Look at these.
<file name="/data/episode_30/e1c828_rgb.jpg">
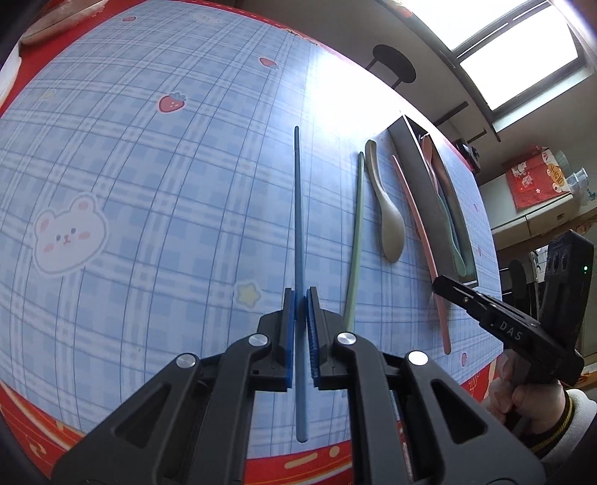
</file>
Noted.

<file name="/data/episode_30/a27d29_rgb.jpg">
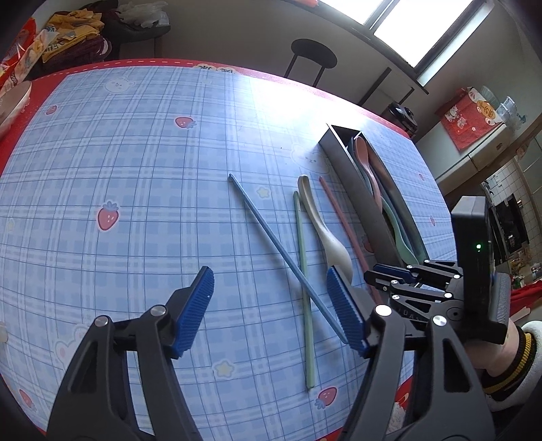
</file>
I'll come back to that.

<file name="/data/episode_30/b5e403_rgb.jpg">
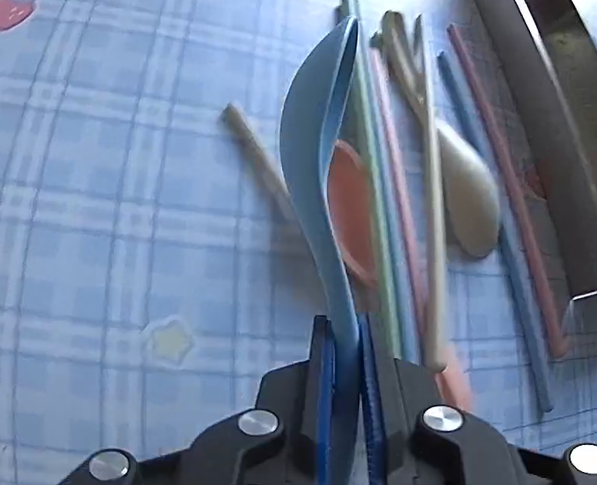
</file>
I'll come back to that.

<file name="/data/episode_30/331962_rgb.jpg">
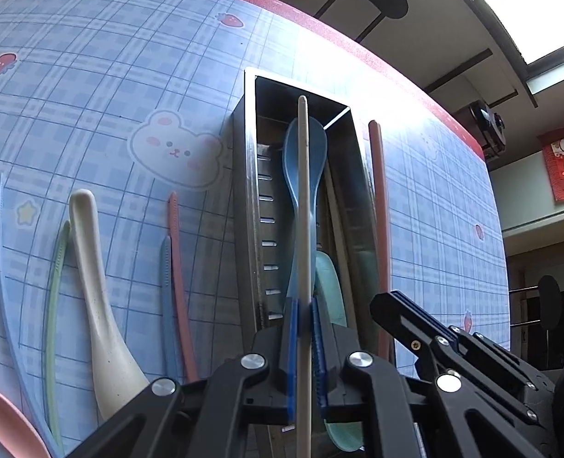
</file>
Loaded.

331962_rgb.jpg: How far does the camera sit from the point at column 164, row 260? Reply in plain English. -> 15.4 cm or so.
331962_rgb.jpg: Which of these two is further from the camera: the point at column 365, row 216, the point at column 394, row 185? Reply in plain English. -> It's the point at column 394, row 185.
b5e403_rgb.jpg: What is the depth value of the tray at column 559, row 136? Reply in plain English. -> Somewhere near 25.8 cm.
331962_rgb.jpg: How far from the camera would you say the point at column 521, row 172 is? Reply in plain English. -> It's roughly 126.5 cm from the lens.
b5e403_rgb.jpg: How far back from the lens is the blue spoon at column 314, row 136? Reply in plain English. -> The blue spoon at column 314, row 136 sits about 11.5 cm away.
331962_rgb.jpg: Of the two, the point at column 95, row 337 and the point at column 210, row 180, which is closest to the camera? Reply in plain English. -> The point at column 95, row 337 is closest.
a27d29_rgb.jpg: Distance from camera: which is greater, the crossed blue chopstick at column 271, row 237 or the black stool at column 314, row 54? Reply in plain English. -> The black stool, by depth.
